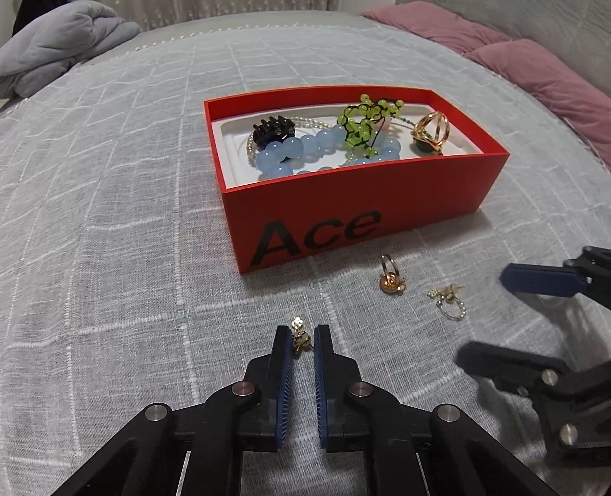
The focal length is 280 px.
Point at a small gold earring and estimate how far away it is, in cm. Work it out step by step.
Pixel: (301, 336)
Endpoints: (295, 317), (303, 350)
Size in pixels = √((303 - 295)² + (350 - 317)²) = 34 px
True size ≈ 1.5 cm
Depth = focal length × true size / size in pixels = 280 × 1.5 / 34 = 12.4 cm
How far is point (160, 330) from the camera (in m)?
0.111
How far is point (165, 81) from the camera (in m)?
0.278
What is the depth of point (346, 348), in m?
0.114
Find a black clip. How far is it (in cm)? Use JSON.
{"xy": [273, 130], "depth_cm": 13.3}
